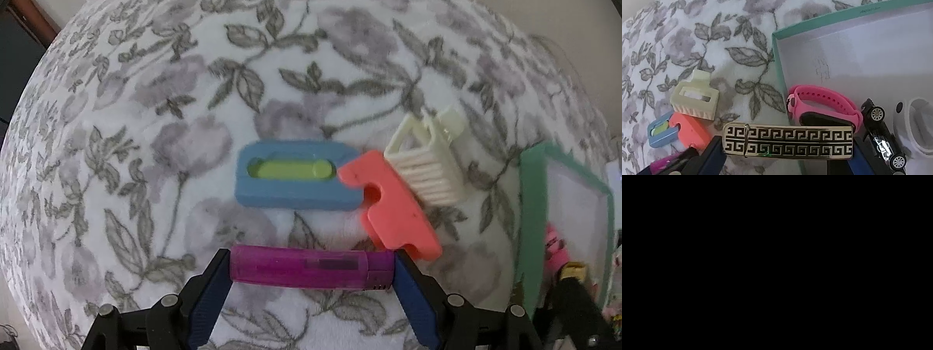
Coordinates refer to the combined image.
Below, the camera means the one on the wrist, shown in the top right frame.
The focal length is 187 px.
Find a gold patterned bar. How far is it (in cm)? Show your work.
Position in the image: (787, 144)
Opposite edges: (787, 158), (788, 125)
Size in pixels = sqrt((788 - 787)**2 + (158 - 125)**2) = 33 px
Real size ~ 1.9 cm
Depth = focal length * real size / size in pixels = 187 * 1.9 / 33 = 10.8 cm
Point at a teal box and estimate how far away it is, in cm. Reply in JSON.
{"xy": [843, 14], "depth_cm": 18.2}
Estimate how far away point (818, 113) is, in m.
0.14
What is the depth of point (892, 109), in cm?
16.2
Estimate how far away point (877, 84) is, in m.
0.17
